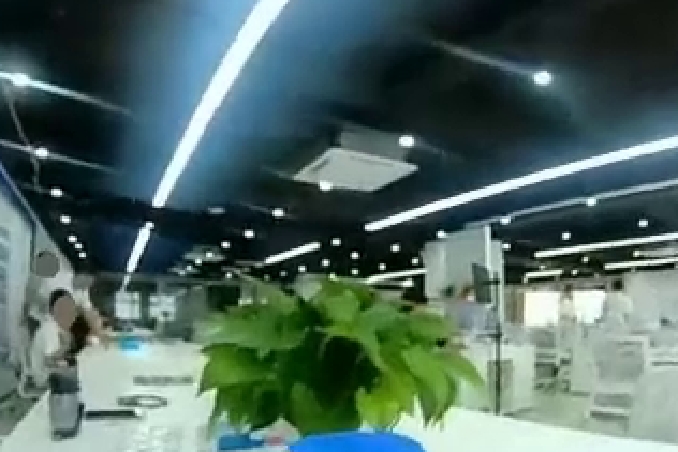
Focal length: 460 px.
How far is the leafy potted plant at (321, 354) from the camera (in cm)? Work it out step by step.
True size: about 32.8 cm
Opposite edges: (202, 363), (461, 344)
Size in pixels = sqrt((461 - 202)^2 + (363 - 344)^2) = 260 px
Distance from the camera = focal length * true size / size in pixels = 460 * 32.8 / 260 = 58.0 cm
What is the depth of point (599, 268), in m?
5.16
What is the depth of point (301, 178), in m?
4.51
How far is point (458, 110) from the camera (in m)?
3.33
